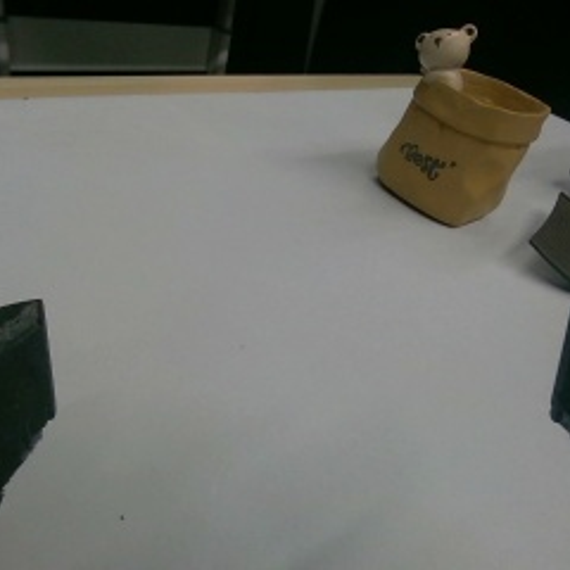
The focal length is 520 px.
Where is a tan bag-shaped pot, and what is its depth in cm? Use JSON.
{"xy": [464, 134], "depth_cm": 29.6}
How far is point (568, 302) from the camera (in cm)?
29.0
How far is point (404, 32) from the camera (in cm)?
155.1
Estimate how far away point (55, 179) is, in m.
0.275
